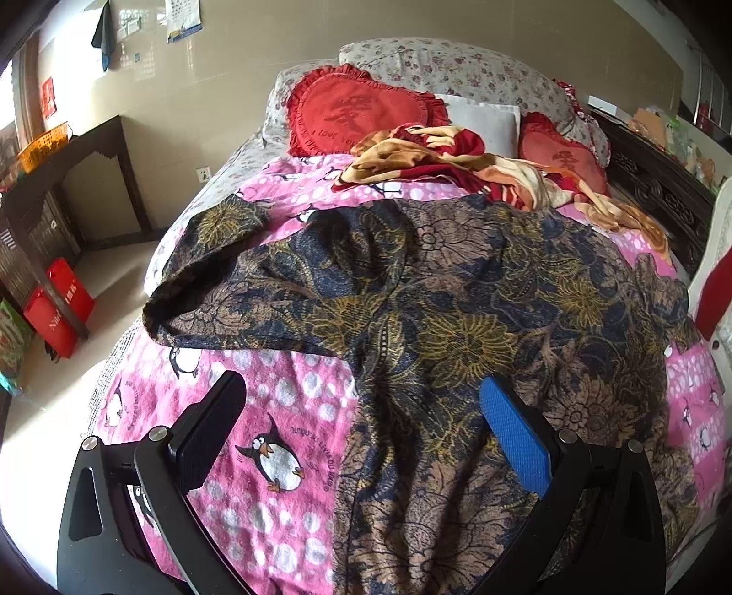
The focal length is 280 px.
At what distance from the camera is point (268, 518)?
14.8 centimetres

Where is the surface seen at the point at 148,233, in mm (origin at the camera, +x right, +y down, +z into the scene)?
(-1266, -390, 1292)

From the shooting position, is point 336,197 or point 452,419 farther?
point 336,197

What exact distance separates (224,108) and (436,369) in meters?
1.340

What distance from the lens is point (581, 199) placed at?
1.333 feet

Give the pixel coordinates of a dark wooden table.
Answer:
[69, 183]

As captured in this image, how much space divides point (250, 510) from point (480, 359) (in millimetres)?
226

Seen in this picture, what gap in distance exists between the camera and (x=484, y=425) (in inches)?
7.60

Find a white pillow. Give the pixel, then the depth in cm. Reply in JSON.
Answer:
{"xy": [485, 119], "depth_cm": 64.0}

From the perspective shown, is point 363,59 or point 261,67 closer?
point 363,59

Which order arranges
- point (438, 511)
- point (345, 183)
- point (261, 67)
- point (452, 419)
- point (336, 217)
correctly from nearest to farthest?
point (438, 511)
point (452, 419)
point (336, 217)
point (345, 183)
point (261, 67)

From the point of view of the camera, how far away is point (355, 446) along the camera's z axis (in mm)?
186

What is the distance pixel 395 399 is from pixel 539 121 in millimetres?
1034

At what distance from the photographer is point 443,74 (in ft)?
2.127

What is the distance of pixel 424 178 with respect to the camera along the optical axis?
358mm

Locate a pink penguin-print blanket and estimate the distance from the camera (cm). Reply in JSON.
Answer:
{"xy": [256, 412], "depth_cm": 19.9}

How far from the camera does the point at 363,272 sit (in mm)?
263

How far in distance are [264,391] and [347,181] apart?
10.89 inches

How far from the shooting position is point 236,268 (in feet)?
0.944

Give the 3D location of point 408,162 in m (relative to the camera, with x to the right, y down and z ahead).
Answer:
(0.066, -0.191, 0.358)
